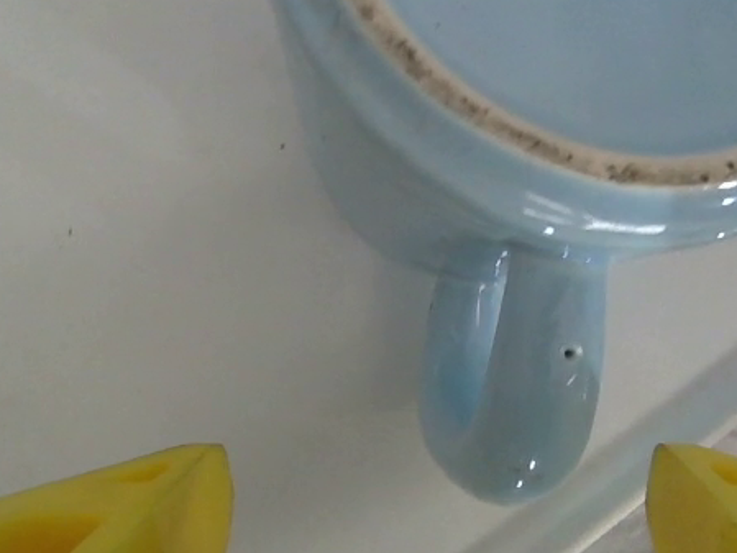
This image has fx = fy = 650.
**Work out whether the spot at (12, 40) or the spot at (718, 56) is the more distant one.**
The spot at (12, 40) is deeper.

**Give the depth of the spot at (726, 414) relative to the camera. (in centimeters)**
Close to 16.0 cm.

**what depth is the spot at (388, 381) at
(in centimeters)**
That's 15.6 cm.

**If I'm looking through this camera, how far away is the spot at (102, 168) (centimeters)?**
The spot at (102, 168) sits about 15.8 cm away.

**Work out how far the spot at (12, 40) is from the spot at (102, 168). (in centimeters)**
Roughly 3.9 cm in a straight line.

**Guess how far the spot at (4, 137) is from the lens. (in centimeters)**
Its depth is about 15.7 cm.

